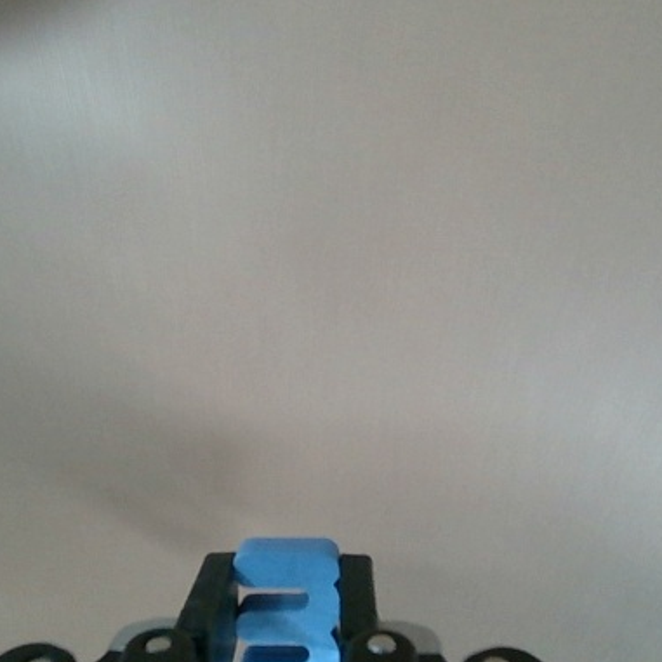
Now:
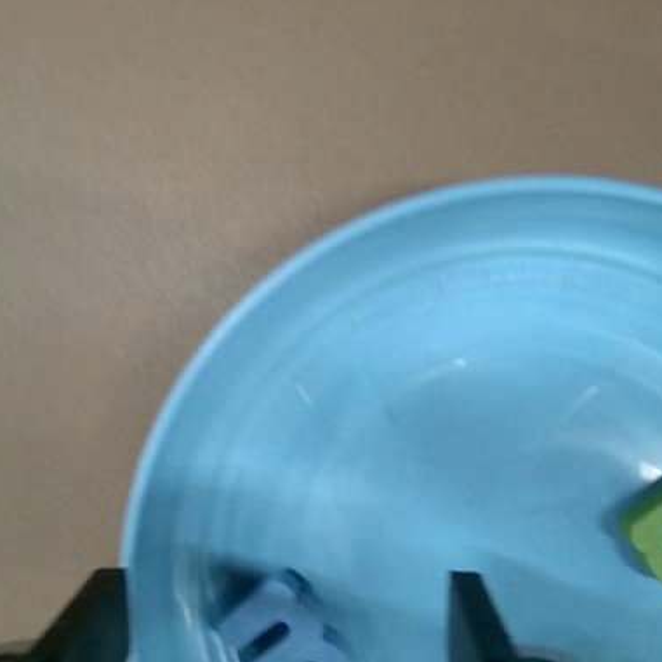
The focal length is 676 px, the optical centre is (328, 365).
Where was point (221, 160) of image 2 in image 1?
out of view
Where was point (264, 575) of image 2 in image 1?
out of view
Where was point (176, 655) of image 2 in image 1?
out of view
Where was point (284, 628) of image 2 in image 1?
out of view
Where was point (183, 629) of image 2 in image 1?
out of view
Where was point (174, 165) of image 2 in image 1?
out of view
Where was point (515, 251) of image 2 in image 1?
out of view
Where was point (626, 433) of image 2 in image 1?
out of view
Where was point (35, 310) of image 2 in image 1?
out of view
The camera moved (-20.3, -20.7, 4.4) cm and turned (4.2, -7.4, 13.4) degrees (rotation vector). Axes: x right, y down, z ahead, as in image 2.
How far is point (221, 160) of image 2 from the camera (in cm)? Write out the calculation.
Match in image 1: out of view, so can't triangulate
Depth by eye ≈ 18.5 cm
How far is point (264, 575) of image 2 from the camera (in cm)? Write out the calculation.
Match in image 1: out of view, so can't triangulate
Depth by eye ≈ 18.1 cm
